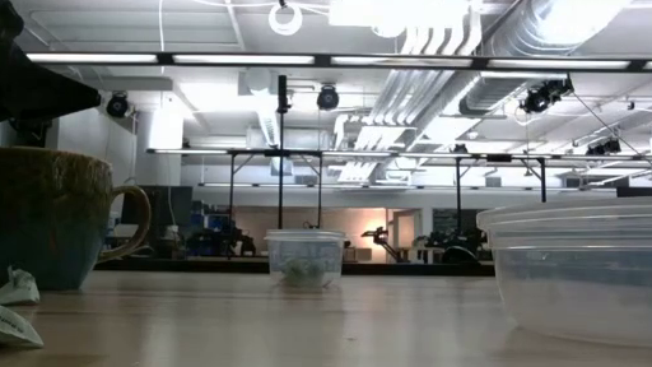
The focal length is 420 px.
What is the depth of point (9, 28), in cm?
40.9
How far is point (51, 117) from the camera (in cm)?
41.6
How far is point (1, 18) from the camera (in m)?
0.392
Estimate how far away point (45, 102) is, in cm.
38.0
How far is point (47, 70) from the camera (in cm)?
38.0
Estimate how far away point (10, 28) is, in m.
0.410
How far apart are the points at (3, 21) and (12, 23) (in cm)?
1.4
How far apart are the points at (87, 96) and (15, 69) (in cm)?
5.9
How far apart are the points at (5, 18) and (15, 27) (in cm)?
2.0
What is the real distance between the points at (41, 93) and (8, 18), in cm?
9.6
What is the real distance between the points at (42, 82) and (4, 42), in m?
0.040
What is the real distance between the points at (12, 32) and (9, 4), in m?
0.033
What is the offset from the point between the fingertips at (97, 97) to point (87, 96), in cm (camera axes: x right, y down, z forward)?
-0.2, 0.3, -1.5
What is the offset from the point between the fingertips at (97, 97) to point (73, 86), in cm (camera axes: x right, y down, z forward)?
-1.2, -0.5, -2.1
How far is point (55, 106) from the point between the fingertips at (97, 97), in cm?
4.3
